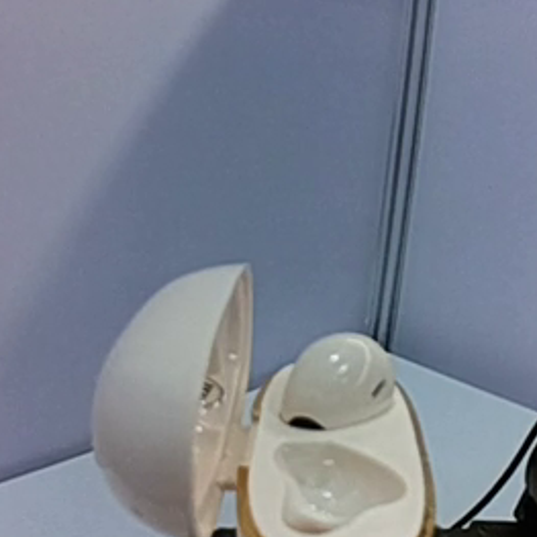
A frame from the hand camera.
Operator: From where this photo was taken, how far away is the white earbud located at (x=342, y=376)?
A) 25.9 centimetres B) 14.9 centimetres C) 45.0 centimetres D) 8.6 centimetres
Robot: D
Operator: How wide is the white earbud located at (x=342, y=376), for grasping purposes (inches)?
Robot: 0.5 inches
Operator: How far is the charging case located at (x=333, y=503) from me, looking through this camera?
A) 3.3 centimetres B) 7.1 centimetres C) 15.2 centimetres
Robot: B
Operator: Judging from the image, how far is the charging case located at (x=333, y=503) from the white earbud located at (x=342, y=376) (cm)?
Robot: 1.9 centimetres
